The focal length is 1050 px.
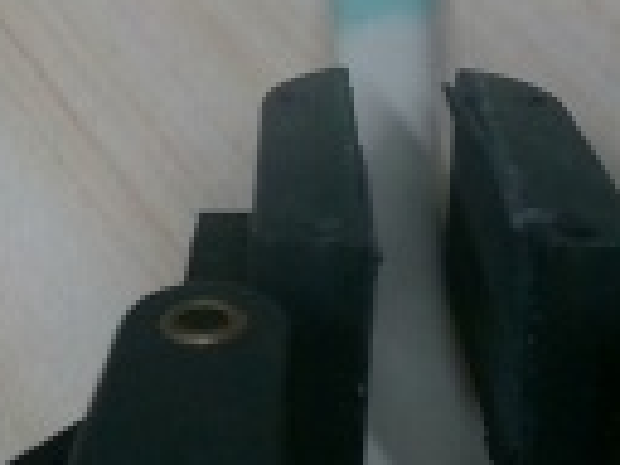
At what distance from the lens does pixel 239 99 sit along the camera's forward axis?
0.122 meters

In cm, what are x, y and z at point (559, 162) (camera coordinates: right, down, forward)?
(1.9, -0.6, 8.2)

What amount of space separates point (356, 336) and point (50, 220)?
5.8cm

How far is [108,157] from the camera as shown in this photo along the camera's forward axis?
123 mm

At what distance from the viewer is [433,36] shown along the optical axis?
114 mm

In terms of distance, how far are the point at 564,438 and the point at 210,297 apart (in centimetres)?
2.7

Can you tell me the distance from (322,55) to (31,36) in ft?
0.120

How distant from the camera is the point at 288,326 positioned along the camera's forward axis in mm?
71

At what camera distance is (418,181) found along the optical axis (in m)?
0.099

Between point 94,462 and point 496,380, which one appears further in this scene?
point 496,380

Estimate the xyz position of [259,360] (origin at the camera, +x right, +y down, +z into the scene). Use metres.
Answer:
(-0.003, 0.008, 0.068)

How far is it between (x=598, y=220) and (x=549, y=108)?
0.018 meters

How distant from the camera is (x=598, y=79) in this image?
0.382ft

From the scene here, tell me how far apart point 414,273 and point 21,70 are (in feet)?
0.192

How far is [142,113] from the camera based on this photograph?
12.3cm

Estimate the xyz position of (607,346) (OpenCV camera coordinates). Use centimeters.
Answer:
(2.1, 0.8, 7.5)

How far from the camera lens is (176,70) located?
0.124m

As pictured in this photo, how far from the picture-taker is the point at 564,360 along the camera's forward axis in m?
0.075
